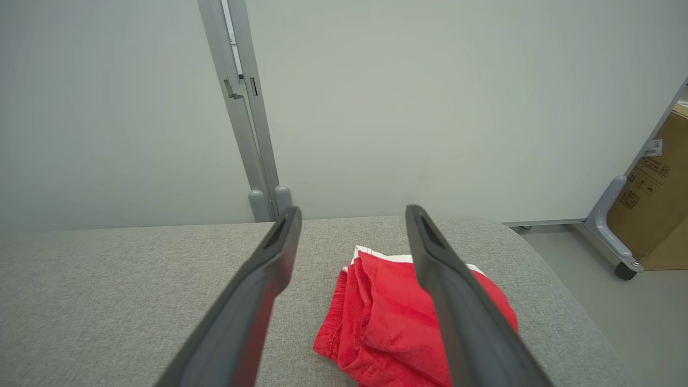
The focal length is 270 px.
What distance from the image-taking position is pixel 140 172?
0.596 metres

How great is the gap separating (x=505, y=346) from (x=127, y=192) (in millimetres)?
801

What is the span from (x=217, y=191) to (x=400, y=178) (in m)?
0.453

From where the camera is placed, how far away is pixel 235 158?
59.6 centimetres

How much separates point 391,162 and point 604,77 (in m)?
0.464

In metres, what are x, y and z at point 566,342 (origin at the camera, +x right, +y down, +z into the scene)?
(0.196, 0.132, 0.222)

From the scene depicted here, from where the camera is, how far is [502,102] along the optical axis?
0.549 meters

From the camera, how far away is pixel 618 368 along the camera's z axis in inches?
8.16

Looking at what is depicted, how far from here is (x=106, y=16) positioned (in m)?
0.403

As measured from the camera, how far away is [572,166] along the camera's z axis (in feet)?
2.171

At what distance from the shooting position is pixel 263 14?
0.432m

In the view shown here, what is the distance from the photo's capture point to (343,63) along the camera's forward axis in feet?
1.599

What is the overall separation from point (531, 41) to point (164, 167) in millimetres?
791

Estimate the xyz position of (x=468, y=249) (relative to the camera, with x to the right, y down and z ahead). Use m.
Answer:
(0.143, 0.066, 0.299)

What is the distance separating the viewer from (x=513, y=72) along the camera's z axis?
507 millimetres

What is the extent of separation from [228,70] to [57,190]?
0.542m

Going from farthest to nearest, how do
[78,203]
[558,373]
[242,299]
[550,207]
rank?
[550,207] > [78,203] > [558,373] > [242,299]

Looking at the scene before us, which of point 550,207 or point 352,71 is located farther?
point 550,207

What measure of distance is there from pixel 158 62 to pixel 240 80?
0.139m

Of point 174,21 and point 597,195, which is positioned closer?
point 174,21

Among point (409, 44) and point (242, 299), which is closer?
point (242, 299)

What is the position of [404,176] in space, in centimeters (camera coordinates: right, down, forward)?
(15.4, -3.8, 66.4)

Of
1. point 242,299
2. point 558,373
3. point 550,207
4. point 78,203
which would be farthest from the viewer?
point 550,207
